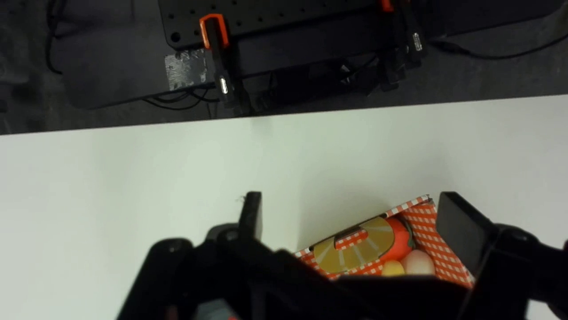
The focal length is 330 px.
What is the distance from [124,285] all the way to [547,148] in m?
0.587

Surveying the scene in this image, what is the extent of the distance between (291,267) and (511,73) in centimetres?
143.8

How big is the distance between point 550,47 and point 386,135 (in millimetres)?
1208

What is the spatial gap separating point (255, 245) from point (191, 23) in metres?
0.415

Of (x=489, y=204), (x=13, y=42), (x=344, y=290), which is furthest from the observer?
(x=13, y=42)

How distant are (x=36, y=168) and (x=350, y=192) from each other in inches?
17.01

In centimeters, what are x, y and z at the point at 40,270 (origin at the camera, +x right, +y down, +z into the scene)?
(-34.1, 15.3, 45.4)

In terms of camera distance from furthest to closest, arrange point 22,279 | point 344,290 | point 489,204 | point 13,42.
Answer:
point 13,42
point 22,279
point 489,204
point 344,290

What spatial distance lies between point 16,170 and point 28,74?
3.264 ft

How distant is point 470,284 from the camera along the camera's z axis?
32.4cm

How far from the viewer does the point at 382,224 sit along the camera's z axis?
320mm

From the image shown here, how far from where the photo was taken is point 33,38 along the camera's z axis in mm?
1210

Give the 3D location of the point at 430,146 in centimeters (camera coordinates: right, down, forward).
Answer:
(19.0, -1.8, 42.4)

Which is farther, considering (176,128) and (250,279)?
(176,128)

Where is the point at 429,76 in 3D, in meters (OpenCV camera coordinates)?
(0.536, -0.315, 1.211)

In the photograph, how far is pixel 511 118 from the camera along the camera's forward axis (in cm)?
41.9

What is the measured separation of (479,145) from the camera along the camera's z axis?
421 millimetres

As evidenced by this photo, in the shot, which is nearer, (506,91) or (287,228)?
(287,228)

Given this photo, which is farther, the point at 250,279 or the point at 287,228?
the point at 287,228

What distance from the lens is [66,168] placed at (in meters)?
0.449

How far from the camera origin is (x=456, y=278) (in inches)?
13.15

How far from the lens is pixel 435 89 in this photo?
1.211 metres

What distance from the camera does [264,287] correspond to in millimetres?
91
